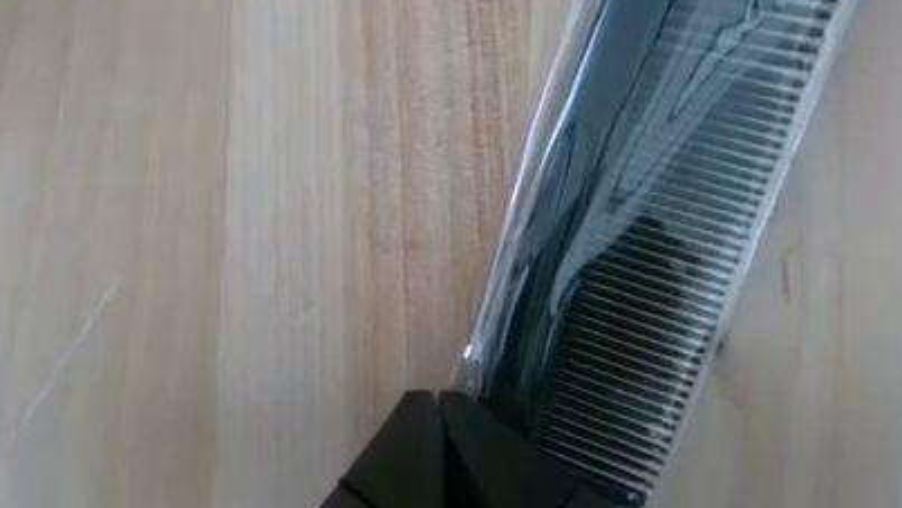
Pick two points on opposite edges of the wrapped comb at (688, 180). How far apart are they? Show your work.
True span ≈ 3.3 cm
Edge pixels: (540, 120), (770, 213)
Span in the image = √((770 - 540)² + (213 - 120)²) = 248 px
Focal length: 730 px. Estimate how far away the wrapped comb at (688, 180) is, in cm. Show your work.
Depth = focal length × true span / span in the image = 730 × 3.3 / 248 = 9.7 cm
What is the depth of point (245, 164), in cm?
10.7
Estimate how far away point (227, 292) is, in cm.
10.7
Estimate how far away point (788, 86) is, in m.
0.096
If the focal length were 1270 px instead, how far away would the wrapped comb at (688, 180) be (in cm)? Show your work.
Depth = focal length × true span / span in the image = 1270 × 3.3 / 248 = 16.9 cm
